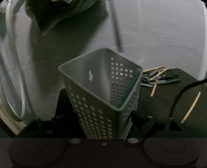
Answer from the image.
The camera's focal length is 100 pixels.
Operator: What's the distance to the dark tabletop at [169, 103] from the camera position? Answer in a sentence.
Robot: The distance between the lens and the dark tabletop at [169, 103] is 26.2 centimetres.
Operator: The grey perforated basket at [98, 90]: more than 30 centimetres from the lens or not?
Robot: No
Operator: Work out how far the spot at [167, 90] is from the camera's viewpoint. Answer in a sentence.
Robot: From where the picture was taken, the spot at [167, 90] is about 31.6 centimetres away.
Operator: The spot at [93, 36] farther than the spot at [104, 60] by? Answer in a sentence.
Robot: From the viewpoint, the spot at [93, 36] is farther than the spot at [104, 60] by approximately 12.0 centimetres.
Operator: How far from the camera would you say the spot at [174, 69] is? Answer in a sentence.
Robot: The picture puts the spot at [174, 69] at a depth of 42.0 centimetres.
